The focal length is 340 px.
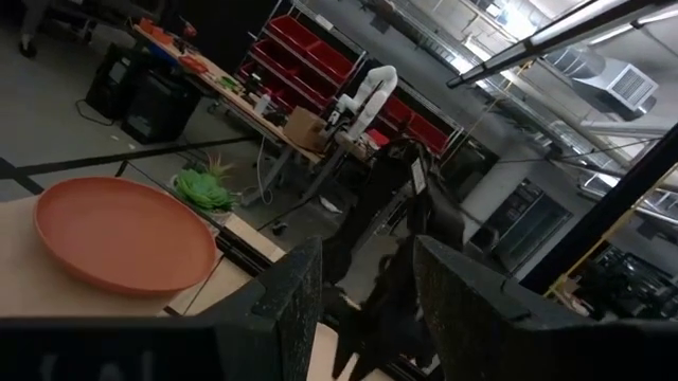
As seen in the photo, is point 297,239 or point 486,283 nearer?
point 486,283

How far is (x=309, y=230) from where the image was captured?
10.296 ft

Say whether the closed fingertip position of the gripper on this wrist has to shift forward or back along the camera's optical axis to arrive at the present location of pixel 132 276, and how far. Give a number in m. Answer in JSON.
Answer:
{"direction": "forward", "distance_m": 0.265}

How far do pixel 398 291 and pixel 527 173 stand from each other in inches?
180.86

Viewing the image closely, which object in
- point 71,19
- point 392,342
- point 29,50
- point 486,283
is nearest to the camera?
point 486,283

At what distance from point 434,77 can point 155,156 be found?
11.070 feet

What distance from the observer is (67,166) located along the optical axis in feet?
6.164

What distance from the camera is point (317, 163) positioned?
108.31 inches

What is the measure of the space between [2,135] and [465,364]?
250.1cm

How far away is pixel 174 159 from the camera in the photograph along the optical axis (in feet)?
8.713

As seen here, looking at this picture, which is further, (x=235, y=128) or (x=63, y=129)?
(x=235, y=128)

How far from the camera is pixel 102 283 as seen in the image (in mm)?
331

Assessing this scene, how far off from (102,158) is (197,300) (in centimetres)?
200.1

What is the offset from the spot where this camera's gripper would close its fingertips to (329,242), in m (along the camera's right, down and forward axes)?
(-0.035, 0.087, 0.627)

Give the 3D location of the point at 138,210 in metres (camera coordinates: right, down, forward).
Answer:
(-0.265, 0.022, 0.444)

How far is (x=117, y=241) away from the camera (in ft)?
1.288

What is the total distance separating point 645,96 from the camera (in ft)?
8.605

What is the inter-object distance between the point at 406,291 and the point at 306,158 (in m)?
2.308

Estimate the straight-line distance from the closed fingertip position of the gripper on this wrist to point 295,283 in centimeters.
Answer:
4.2

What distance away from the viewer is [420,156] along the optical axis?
624 mm

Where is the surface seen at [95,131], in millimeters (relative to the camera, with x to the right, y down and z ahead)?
(-1681, -422, 2323)

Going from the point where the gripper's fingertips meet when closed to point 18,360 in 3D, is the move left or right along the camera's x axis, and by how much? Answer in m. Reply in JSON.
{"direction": "left", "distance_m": 0.043}

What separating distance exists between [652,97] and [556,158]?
1.746 meters

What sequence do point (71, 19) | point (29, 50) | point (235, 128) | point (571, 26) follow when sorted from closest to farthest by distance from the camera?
point (571, 26) → point (29, 50) → point (71, 19) → point (235, 128)

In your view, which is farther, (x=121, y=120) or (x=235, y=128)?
(x=235, y=128)

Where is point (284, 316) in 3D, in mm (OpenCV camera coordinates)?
(-10, 22, 62)

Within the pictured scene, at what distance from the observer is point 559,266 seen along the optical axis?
630 millimetres
